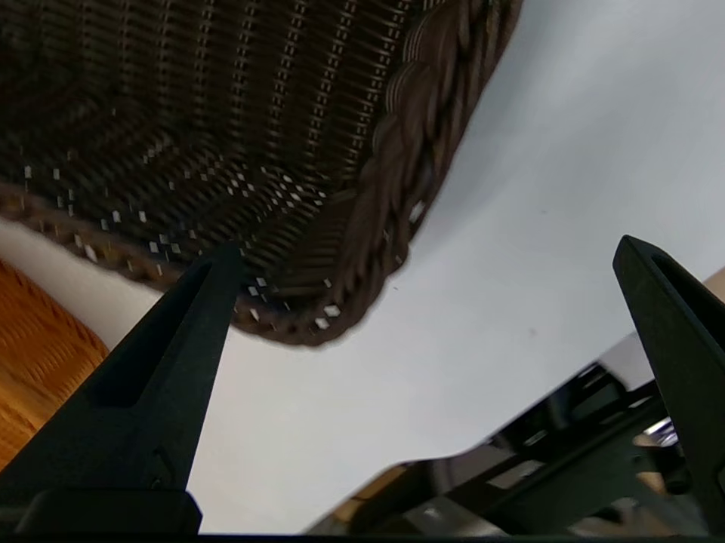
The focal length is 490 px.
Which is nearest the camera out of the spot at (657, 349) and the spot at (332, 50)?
The spot at (657, 349).
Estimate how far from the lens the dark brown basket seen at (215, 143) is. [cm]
27.4 cm.
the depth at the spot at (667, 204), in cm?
24.1 cm.
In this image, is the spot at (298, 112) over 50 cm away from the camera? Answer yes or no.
No.
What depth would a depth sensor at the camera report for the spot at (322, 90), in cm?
25.4 cm.
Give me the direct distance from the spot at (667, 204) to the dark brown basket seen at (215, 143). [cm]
24.2 cm.
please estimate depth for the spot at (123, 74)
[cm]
27.4 cm.
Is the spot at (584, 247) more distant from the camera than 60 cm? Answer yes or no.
No.
